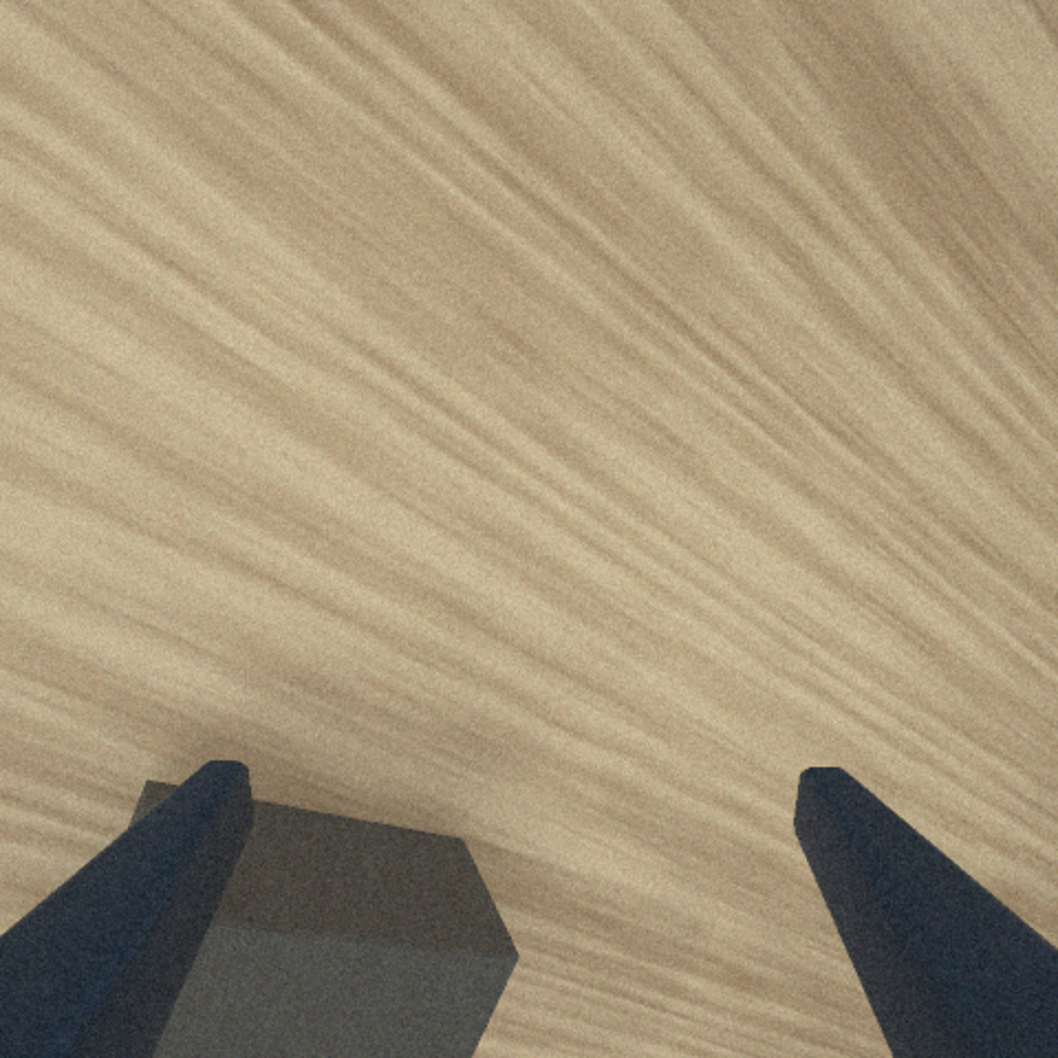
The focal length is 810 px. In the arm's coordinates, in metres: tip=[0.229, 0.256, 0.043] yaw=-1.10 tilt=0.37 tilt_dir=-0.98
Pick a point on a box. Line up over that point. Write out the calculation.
Box: at (342, 944)
Where the gripper would land: (415, 631)
Error right in the picture ≈ -0.026 m
Error up in the picture ≈ -0.043 m
Picture right, in the arm's axes = (cos(yaw), sin(yaw)) = (cos(-1.10), sin(-1.10)) = (0.454, -0.891)
Picture up, in the arm's axes = (-sin(yaw), cos(yaw)) = (0.891, 0.454)
Move = error right × picture right + error up × picture up = -0.026 × (0.454, -0.891) + (-0.043) × (0.891, 0.454) = (-0.050, 0.004) m
Goal = tip + move = (0.229, 0.256) + (-0.050, 0.004) = (0.179, 0.260) m
Distance to move = √((-0.050)² + 0.004²) = 0.050 m
Lined up before moving (within 0.02 m)? 0.050 ≥ 0.02, so no
